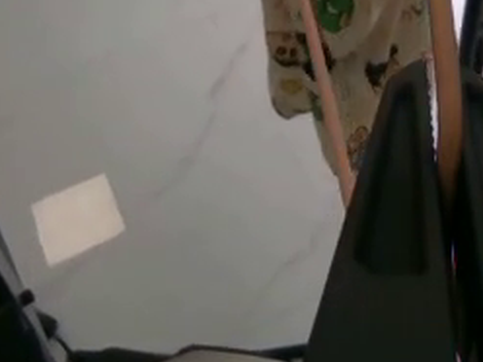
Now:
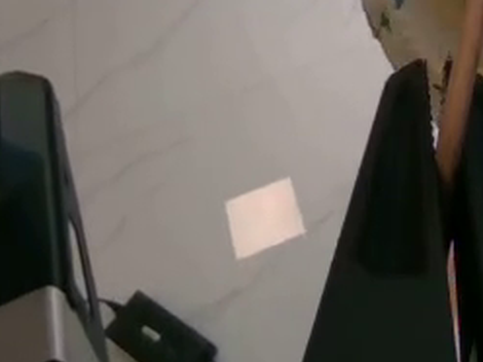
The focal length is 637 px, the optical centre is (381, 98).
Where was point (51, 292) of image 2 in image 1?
out of view
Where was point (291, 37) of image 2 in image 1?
[117, 16]
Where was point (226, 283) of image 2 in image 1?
[63, 258]
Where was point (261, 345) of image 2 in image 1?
[105, 313]
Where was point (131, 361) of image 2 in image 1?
out of view
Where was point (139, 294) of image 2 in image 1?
out of view
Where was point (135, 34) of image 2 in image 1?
out of view
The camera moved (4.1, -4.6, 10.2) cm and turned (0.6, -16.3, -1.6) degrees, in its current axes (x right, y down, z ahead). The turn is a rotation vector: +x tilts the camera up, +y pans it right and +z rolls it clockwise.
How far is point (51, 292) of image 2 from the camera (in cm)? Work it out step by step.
Same point in image 1: out of view, so can't triangulate
Depth ≈ 37.0 cm
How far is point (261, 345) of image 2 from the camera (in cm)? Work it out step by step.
Same point in image 1: (105, 313)
Lens distortion: small
Corrected for the turn = (105, 313) rotated by (-0.6, 16.3, 1.6) degrees = (295, 299)
Disparity in y = 299 - 345 = -46 px
Pixels from centre = 299 - 98 = 201 px
Depth = (focal length × move down - pixels from centre × move ahead) / disparity = (637 × (-4.6) - 201 × 10.2) / (-46) = (-2930.2 - 2050.2) / (-46) = -4980.4 / (-46) = 108.3 cm
